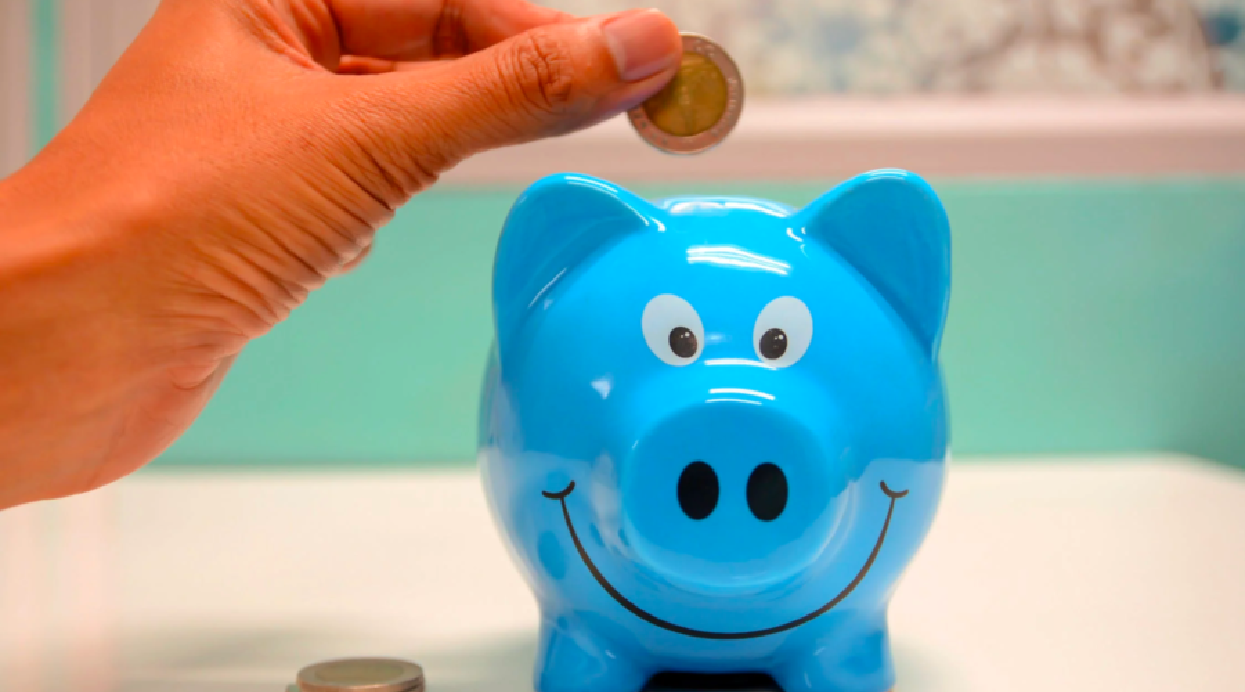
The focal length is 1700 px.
How far does the pig's snout near [731, 496] lie from the point of view of this shot in mm? Leave out the unit.
353

Please give distance of the pig's snout near [731, 496] from the pig's ear near [891, 244]. Measure in mm. Leave out the unit.
70

How far away from the viewer does the pig's ear near [891, 244] sit in mm? Leave out the unit.
378

What's the camera depth reading for the surface at [33, 420] in mm? Leave out the unit.
387

How far is the surface at [64, 197] located from the surface at [33, 420] in mm? Leave out the unit.
51

Measure how far the surface at [711, 310] and the surface at [321, 240] are from each other. Measure in mm. Leave out the unit.
98

What's the range from the camera to the surface at [64, 197] in mm? Leave out the unit.
380

